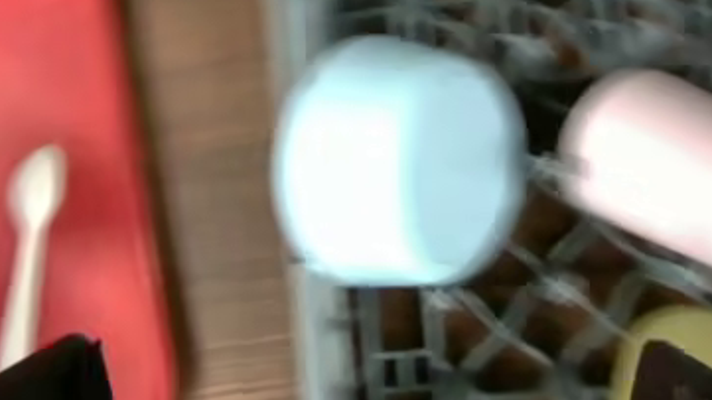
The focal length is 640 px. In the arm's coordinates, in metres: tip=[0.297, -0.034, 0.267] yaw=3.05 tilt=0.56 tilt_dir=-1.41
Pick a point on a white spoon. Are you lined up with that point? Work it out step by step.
White spoon: at (38, 182)
Spot straight below the gripper: (427, 269)
Gap right in the picture ≈ -0.254 m
Gap up in the picture ≈ 0.040 m
Picture right, in the arm's axes = (cos(yaw), sin(yaw)) = (cos(3.05), sin(3.05)) = (-0.996, 0.091)
Picture up, in the arm's axes = (-sin(yaw), cos(yaw)) = (-0.091, -0.996)
Move = gap right · picture right + gap up · picture up = -0.254 · (-0.996, 0.091) + 0.040 · (-0.091, -0.996) = (0.249, -0.063) m
Target = tip + move = (0.297, -0.034) + (0.249, -0.063) = (0.546, -0.097) m
Distance to move = √(0.249² + (-0.063)²) = 0.257 m
Lined up (within 0.02 m)? 0.257 ≥ 0.02, so no
